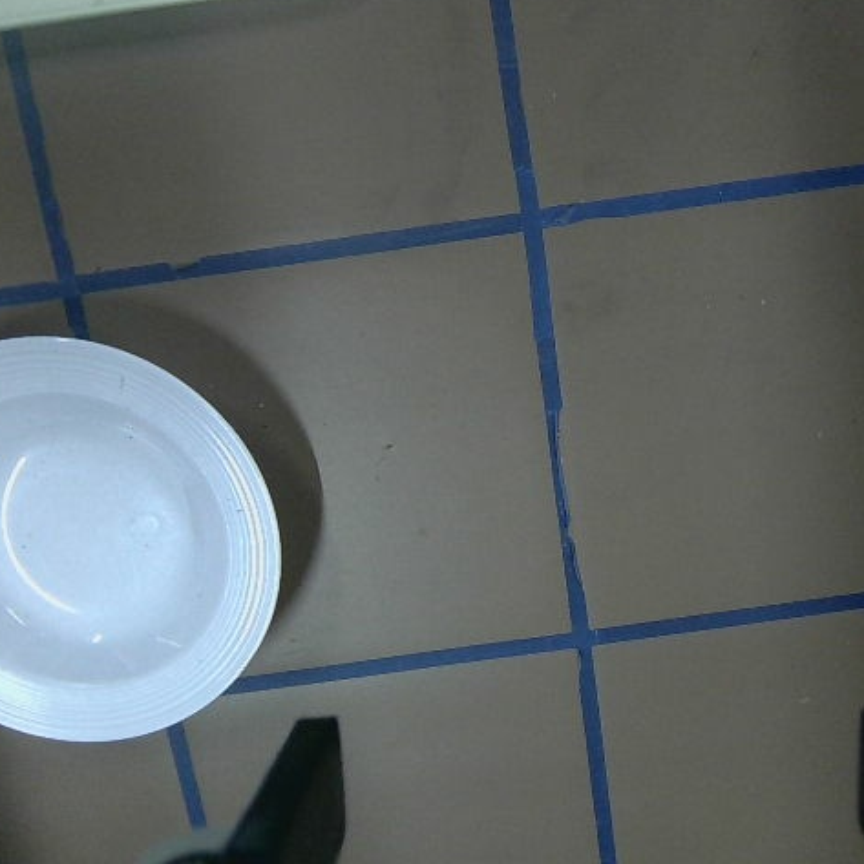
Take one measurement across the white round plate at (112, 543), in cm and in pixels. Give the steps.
Actual size ≈ 21.5 cm
Edge pixels: (111, 347), (111, 738)
Apparent size = 738 - 347 = 391 px
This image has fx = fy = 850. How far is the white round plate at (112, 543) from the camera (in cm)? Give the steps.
Depth = focal length × actual size / apparent size = 850 × 21.5 / 391 = 46.7 cm
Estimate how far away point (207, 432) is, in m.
0.43
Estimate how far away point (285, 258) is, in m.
0.45
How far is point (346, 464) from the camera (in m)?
0.47
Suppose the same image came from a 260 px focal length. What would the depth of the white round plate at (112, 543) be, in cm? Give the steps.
Depth = focal length × actual size / apparent size = 260 × 21.5 / 391 = 14.3 cm
